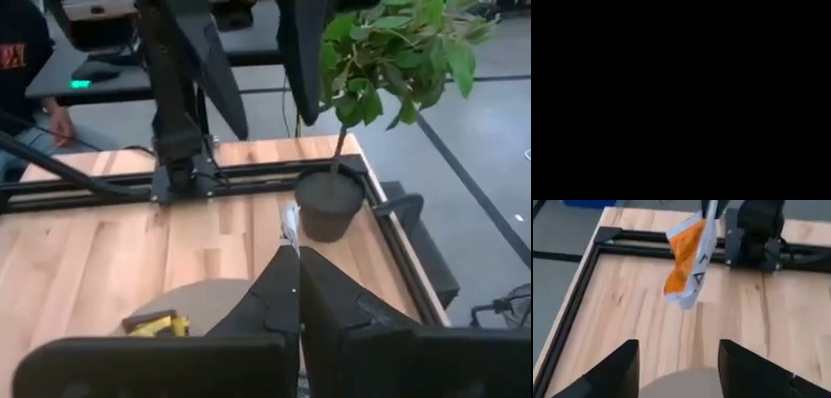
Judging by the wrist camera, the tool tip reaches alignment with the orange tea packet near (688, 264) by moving up.
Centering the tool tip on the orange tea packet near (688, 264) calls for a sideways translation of 10 mm to the right.
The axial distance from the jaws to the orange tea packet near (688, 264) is 71 mm.
